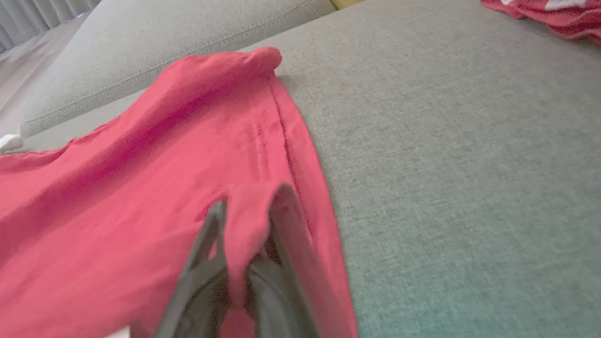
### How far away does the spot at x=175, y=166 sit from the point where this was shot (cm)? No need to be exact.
20 centimetres

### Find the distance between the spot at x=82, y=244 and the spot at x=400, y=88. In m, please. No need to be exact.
0.20 metres

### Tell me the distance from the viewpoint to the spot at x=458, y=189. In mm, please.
163 millimetres

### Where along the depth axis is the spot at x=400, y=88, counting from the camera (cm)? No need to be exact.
22 centimetres

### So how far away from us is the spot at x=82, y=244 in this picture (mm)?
180 millimetres

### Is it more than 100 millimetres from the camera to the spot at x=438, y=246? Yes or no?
Yes

